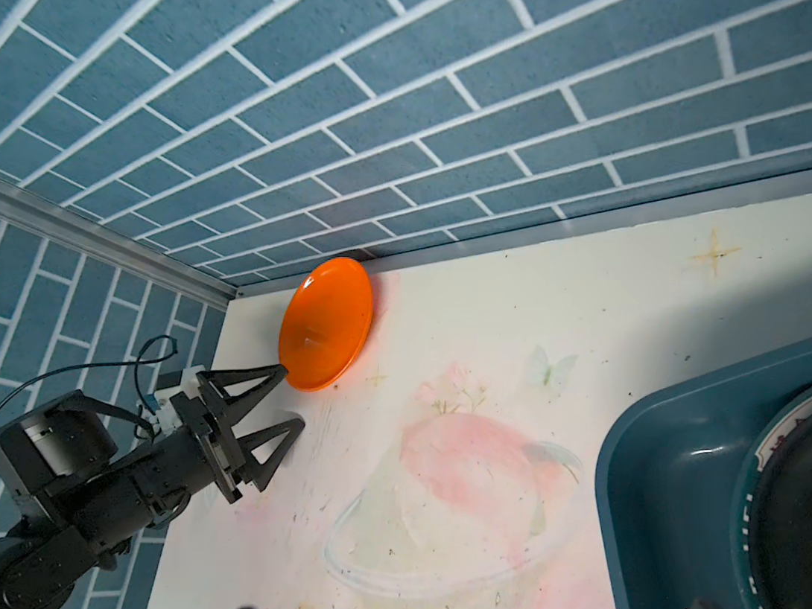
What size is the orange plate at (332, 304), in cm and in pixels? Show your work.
Physical size ≈ 15.2 cm
Edge pixels: (294, 388), (357, 262)
Size in pixels = √((357 - 294)² + (388 - 262)²) = 141 px
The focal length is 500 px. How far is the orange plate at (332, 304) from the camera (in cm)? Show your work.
Depth = focal length · physical size / size in pixels = 500 · 15.2 / 141 = 53.9 cm
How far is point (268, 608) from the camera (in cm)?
51.7
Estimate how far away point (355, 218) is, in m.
0.538
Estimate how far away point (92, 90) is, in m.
0.400
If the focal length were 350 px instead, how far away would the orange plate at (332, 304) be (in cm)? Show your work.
Depth = focal length · physical size / size in pixels = 350 · 15.2 / 141 = 37.7 cm
